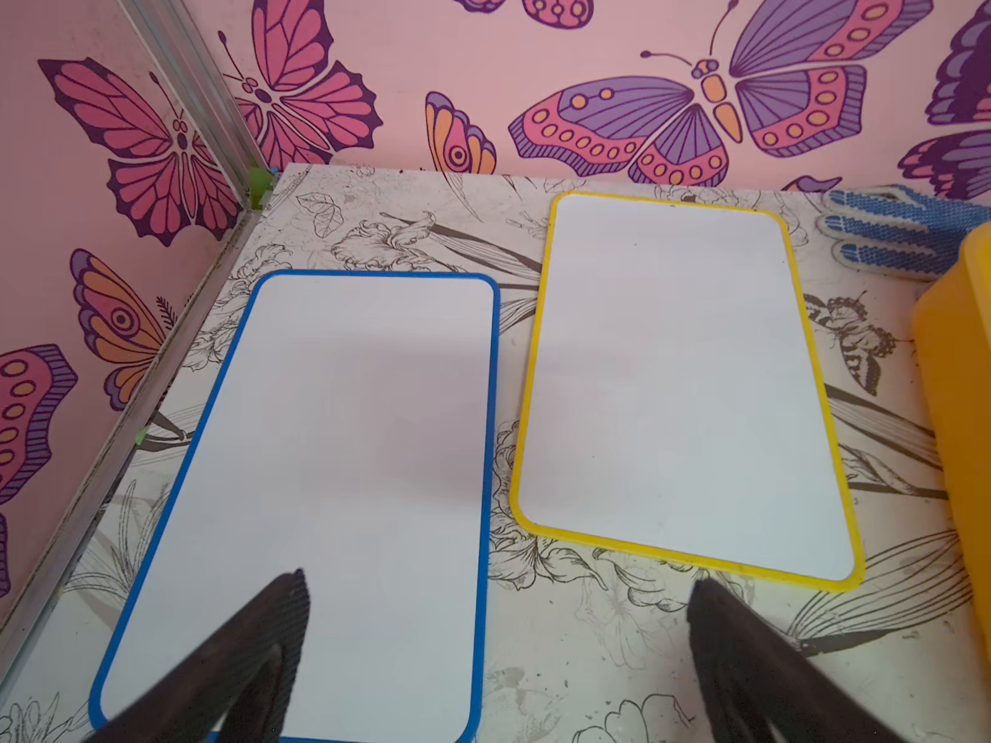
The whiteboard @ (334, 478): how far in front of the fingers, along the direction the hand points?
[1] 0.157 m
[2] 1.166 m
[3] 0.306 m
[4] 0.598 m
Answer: 1
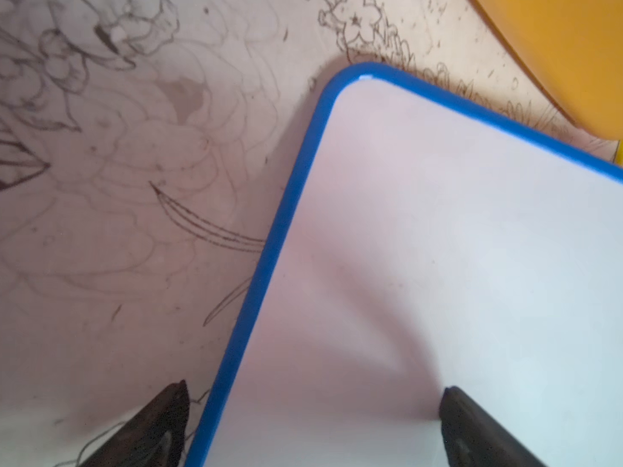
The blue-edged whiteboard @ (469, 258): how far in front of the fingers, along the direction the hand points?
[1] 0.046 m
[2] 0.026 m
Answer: 2
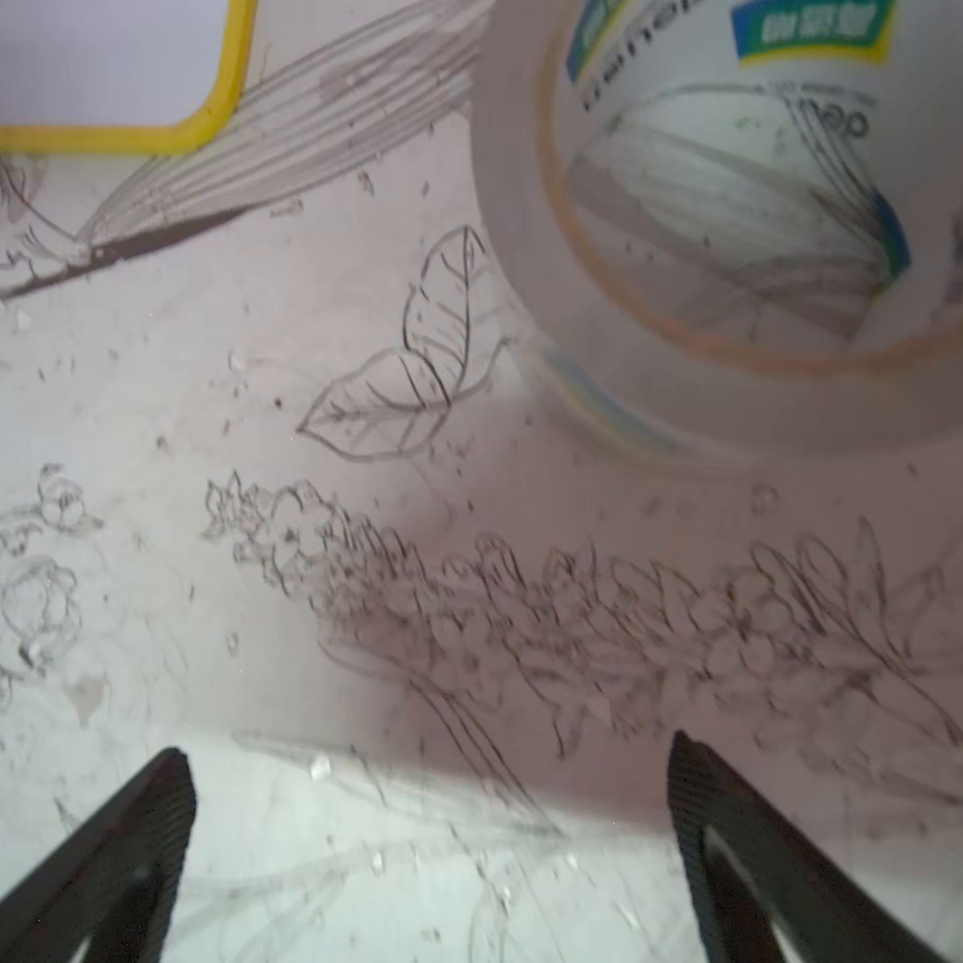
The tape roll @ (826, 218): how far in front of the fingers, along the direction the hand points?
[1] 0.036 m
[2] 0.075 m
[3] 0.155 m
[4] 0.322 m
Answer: 2
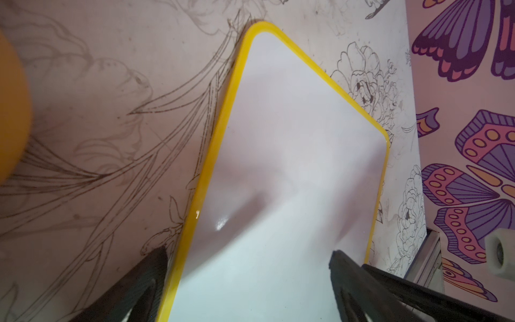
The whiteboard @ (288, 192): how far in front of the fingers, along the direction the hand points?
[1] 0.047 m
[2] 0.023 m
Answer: 1
